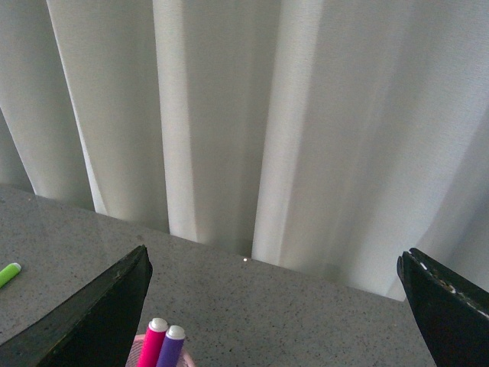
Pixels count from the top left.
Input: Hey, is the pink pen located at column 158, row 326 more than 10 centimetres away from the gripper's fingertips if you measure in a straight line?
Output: Yes.
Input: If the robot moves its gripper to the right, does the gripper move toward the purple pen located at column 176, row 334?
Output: No.
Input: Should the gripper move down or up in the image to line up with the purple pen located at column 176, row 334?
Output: down
